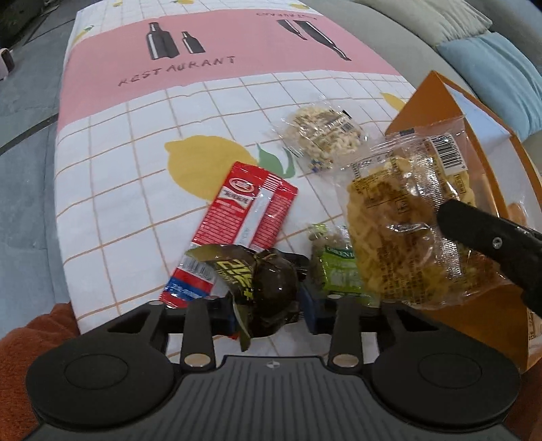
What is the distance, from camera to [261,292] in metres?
0.129

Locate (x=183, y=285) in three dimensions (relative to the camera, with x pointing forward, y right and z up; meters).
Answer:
(0.167, -0.062, -0.042)

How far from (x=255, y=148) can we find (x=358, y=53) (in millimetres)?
374

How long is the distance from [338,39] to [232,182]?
17.87 inches

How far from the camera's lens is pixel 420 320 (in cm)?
7.4

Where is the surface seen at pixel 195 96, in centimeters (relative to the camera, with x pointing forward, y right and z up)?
(25.2, -8.6, 14.7)

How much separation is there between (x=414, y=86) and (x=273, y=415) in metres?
0.575

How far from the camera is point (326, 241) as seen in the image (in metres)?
0.195

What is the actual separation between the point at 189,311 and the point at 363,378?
0.064 metres

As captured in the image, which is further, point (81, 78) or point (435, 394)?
point (81, 78)

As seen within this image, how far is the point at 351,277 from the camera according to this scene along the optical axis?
17.6 centimetres

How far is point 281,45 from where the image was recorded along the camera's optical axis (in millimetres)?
345

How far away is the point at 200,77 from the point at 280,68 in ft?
0.382

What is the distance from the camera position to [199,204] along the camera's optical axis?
0.661 feet

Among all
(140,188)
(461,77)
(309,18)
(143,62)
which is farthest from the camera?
(461,77)

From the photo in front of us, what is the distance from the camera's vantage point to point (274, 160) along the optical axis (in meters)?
0.236

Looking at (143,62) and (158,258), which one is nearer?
(158,258)

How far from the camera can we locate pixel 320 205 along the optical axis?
0.227m

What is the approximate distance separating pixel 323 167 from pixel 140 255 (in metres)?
0.183

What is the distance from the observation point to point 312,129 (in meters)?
0.235

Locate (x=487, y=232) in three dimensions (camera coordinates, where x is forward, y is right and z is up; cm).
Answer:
(6.9, 8.1, -0.3)

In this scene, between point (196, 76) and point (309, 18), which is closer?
point (196, 76)

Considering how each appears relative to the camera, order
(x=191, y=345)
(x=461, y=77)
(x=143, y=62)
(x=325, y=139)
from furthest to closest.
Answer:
(x=461, y=77) > (x=143, y=62) > (x=325, y=139) > (x=191, y=345)
